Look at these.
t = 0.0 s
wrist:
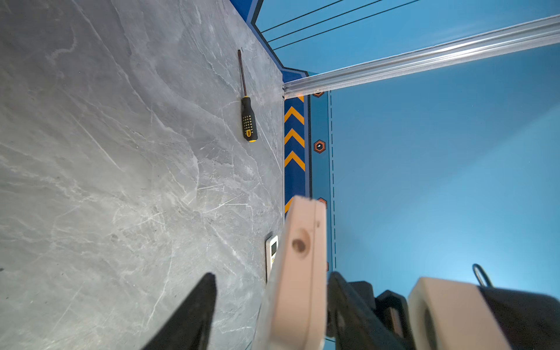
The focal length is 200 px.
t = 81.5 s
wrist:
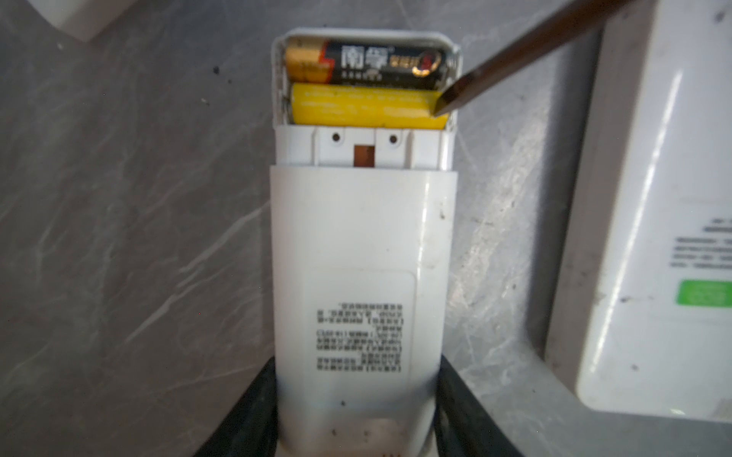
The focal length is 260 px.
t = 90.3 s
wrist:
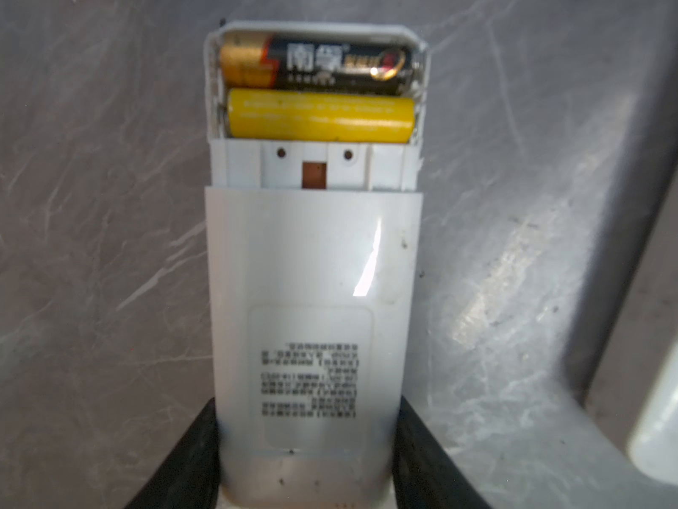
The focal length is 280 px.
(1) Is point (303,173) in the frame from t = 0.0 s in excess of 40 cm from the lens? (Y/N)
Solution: Y
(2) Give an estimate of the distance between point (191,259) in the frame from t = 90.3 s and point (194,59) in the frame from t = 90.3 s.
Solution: 6.1 cm
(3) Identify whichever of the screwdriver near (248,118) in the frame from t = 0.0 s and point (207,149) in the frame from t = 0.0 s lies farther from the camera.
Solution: The screwdriver near (248,118) in the frame from t = 0.0 s
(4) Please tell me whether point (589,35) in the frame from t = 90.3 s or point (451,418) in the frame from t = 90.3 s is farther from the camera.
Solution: Point (451,418) in the frame from t = 90.3 s
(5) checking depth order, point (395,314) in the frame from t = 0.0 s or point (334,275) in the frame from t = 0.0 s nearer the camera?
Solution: Point (334,275) in the frame from t = 0.0 s
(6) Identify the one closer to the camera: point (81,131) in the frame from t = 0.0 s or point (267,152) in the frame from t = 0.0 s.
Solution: Point (81,131) in the frame from t = 0.0 s
